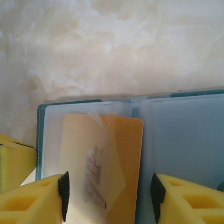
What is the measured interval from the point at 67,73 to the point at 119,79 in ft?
0.147

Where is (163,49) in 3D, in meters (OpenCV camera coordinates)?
(0.030, -0.036, 0.108)

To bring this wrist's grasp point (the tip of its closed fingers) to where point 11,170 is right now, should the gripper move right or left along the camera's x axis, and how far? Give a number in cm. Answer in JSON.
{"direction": "left", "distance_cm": 6.0}

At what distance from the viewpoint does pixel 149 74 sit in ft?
0.362

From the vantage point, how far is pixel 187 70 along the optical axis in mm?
101

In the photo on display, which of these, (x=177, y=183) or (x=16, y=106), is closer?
(x=177, y=183)

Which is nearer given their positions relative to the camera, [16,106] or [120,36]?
[120,36]

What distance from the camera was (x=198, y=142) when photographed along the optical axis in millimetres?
94

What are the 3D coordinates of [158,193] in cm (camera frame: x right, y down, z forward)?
(2.1, 3.7, 8.2)

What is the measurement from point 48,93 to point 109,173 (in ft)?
0.275

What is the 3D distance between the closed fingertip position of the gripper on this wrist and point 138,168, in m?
0.016

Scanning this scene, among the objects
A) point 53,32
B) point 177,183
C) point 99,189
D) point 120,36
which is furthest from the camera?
point 53,32

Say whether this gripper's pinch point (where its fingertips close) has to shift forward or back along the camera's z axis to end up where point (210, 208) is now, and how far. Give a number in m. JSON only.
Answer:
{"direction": "back", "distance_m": 0.032}

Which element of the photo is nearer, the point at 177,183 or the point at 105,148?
the point at 177,183

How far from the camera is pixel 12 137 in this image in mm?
161

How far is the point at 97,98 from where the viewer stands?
0.411 feet

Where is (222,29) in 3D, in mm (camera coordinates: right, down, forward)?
(57, -43, 95)

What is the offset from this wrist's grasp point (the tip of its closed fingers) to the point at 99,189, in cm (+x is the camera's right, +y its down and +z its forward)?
(-0.6, 0.6, 0.8)

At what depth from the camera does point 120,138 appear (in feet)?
0.323

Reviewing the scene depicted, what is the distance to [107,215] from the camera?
9.7 centimetres

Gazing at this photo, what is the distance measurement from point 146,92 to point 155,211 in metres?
0.063

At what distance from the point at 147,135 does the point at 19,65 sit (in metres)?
0.134

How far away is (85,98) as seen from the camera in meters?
0.129

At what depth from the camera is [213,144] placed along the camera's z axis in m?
0.091

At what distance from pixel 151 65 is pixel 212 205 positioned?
0.077m

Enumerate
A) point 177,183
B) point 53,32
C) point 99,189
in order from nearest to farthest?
point 177,183 < point 99,189 < point 53,32
